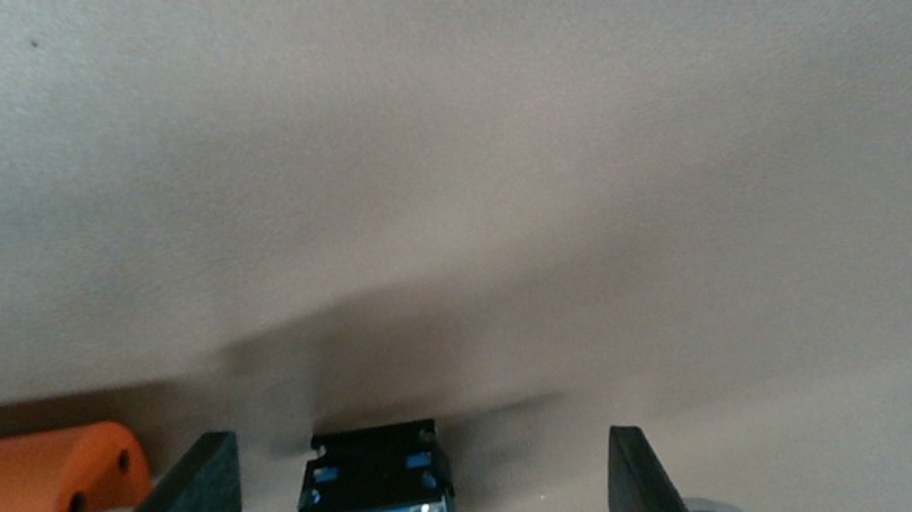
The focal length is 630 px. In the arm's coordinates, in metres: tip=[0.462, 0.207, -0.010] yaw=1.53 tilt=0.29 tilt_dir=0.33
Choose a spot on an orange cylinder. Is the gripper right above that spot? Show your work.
Orange cylinder: pixel (17, 490)
Going straight down, the gripper lands at: (427, 443)
Gap right in the picture ≈ -0.083 m
Gap up in the picture ≈ 0.021 m (as if seen from straight overhead; perspective puts the point's pixel below the landing spot)
Picture right, in the arm's axes = (cos(yaw), sin(yaw)) = (cos(1.53), sin(1.53)) = (0.041, 0.999)
Picture up, in the arm's axes = (-sin(yaw), cos(yaw)) = (-0.999, 0.041)
Move = gap right × picture right + gap up × picture up = -0.083 × (0.041, 0.999) + 0.021 × (-0.999, 0.041) = (-0.024, -0.082) m
Target = tip + move = (0.462, 0.207) + (-0.024, -0.082) = (0.438, 0.125) m
Length of the move = √((-0.024)² + (-0.082)²) = 0.085 m
Lined up (within 0.02 m)? 0.085 ≥ 0.02, so no
